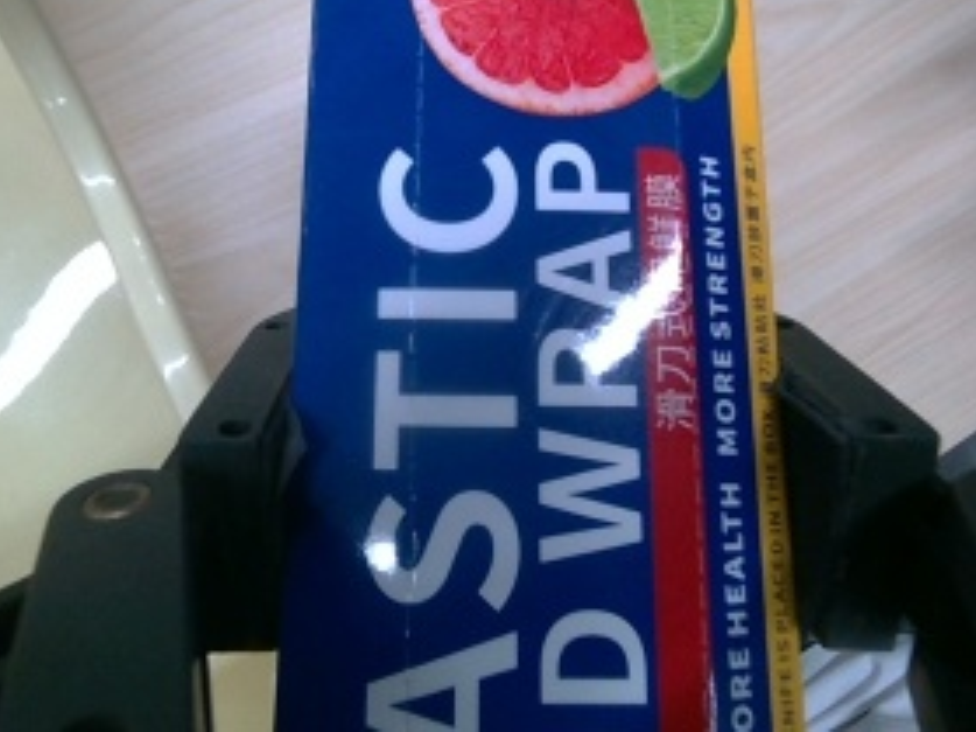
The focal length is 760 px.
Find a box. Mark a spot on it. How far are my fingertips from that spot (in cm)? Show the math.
Where the fingertips would meet: pixel (509, 362), depth ≈ 11.4 cm
Box: pixel (540, 579), depth ≈ 7.8 cm
Forward = object depth - fingertip depth = 7.8 - 11.4 = -3.6 cm
Right of the fingertips ≈ 0.0 cm
Down from the fingertips ≈ 2.0 cm
Total distance = √(forward² + right² + down²) = √((-3.6)² + 0.0² + 2.0²) = 4.1 cm
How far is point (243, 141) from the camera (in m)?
0.33
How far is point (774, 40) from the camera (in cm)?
39.3
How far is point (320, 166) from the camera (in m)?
0.09
